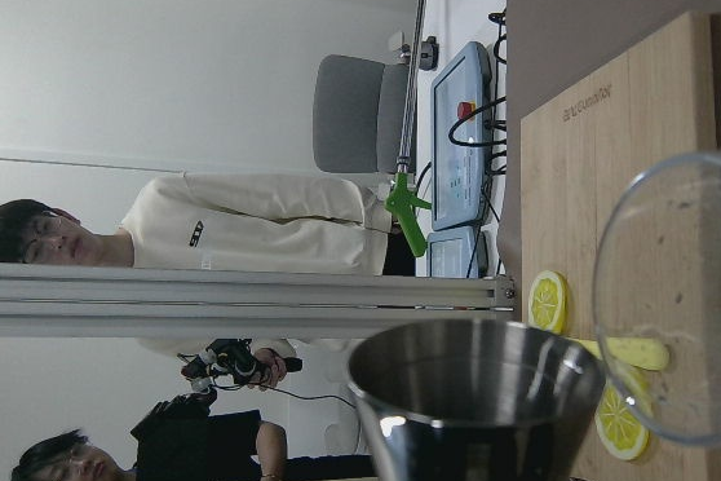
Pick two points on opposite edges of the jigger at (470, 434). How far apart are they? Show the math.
Real size: about 6.7 cm
Edges: (366, 434), (584, 434)
Apparent size = 584 - 366 = 218 px
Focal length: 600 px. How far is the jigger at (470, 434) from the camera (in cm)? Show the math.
Distance = focal length * real size / apparent size = 600 * 6.7 / 218 = 18.4 cm
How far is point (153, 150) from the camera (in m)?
2.44
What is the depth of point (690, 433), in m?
0.12
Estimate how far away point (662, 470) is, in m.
0.39
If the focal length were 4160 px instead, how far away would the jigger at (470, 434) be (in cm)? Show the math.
Distance = focal length * real size / apparent size = 4160 * 6.7 / 218 = 127.9 cm
